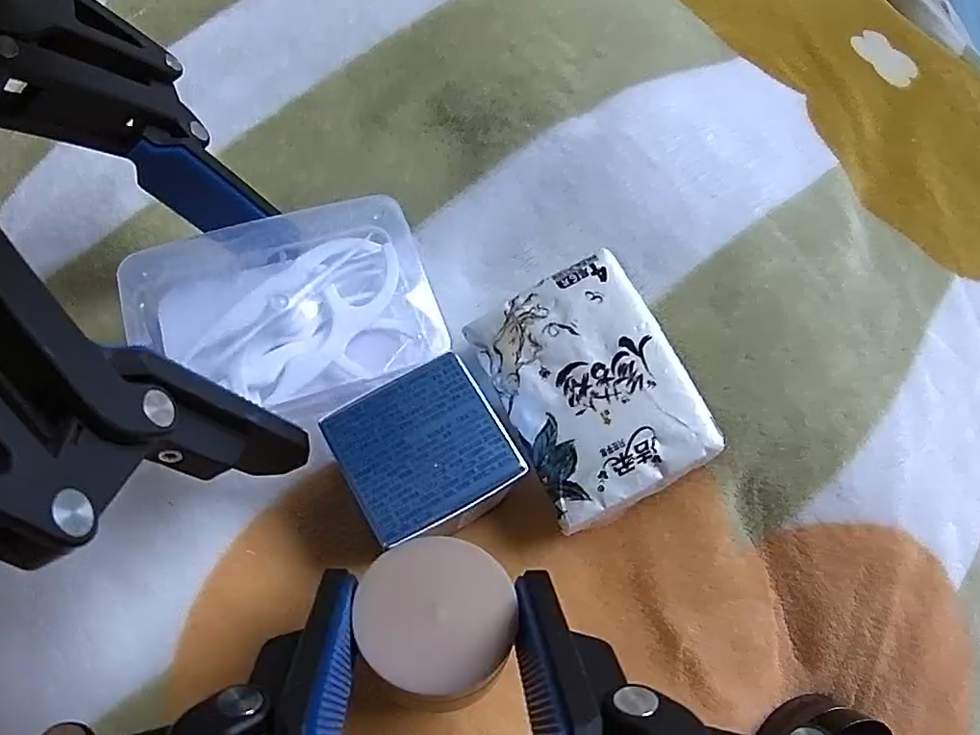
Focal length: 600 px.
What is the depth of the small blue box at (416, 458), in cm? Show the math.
Physical size ≈ 3.5 cm
Opposite edges: (353, 493), (495, 416)
Apparent size = √((495 − 353)² + (493 − 416)²) = 162 px
Distance = focal length × physical size / apparent size = 600 × 3.5 / 162 = 13.0 cm
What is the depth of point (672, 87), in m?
0.175
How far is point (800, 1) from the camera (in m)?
0.217
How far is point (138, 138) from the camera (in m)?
0.121
